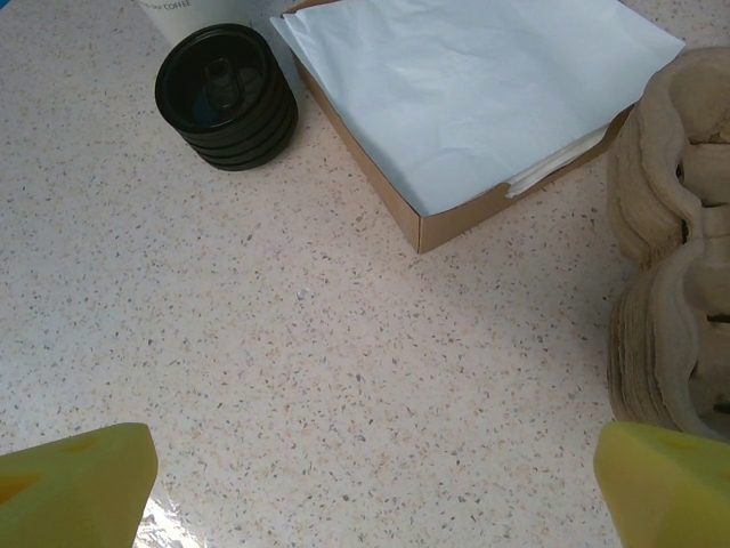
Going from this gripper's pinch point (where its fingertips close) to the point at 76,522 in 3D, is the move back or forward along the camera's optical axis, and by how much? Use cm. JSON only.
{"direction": "back", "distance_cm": 2.2}

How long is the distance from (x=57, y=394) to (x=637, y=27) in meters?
0.482

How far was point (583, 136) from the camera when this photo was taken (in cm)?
29.4

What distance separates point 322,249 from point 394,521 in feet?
0.616

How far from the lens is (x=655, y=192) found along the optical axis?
0.739 feet

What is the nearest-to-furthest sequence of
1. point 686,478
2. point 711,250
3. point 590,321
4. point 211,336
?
point 686,478, point 711,250, point 590,321, point 211,336

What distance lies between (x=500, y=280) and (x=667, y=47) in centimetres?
18.7

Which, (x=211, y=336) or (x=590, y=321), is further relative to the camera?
(x=211, y=336)

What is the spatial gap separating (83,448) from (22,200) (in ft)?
1.305

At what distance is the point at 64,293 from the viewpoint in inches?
13.55

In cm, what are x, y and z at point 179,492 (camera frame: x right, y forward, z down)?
(-12.2, 28.8, 13.9)

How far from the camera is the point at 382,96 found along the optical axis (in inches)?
12.68

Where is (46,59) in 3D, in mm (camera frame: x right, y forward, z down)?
(-311, 429, -212)

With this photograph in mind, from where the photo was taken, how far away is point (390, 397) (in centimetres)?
29.4

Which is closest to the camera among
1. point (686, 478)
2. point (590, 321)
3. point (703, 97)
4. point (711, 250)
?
point (686, 478)

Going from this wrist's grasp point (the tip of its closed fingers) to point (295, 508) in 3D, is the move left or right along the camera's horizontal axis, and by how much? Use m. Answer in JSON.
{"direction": "left", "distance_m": 0.046}

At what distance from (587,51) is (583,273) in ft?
0.517

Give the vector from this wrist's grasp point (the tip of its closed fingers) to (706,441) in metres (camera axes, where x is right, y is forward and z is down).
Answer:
(0.059, -0.015, -0.006)

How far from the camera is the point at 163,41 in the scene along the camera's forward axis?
421 mm

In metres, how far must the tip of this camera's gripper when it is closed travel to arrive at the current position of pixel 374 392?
0.208

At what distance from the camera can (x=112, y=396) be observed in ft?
1.028

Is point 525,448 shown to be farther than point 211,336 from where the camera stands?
No

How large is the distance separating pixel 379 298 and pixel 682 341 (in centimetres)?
18.0

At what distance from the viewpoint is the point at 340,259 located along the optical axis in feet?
1.083

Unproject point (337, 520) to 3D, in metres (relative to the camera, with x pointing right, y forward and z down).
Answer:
(-0.018, 0.274, 0.149)

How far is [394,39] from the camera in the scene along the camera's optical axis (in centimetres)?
34.0
